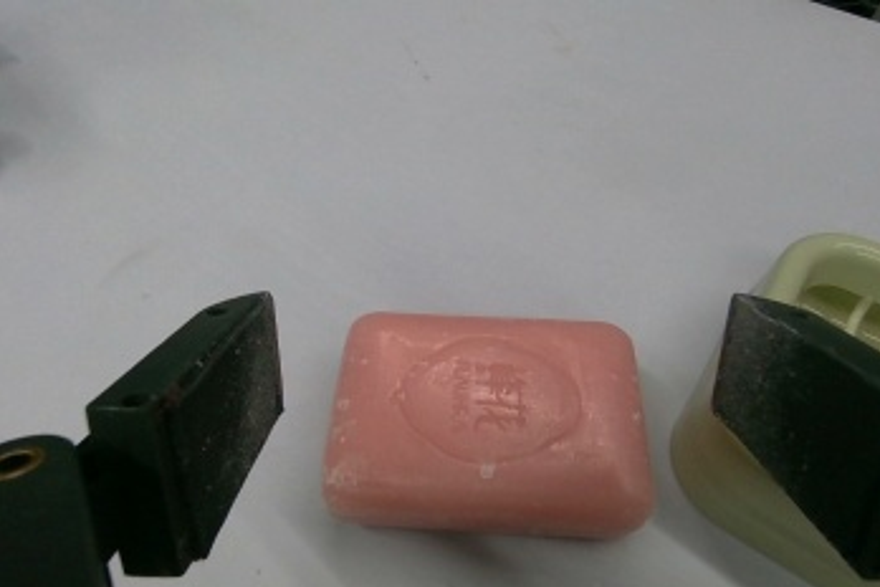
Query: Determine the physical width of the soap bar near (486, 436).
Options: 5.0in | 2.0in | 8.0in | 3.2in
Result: 2.0in
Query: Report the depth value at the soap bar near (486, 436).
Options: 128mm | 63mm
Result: 128mm
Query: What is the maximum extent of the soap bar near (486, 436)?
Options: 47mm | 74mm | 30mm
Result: 74mm
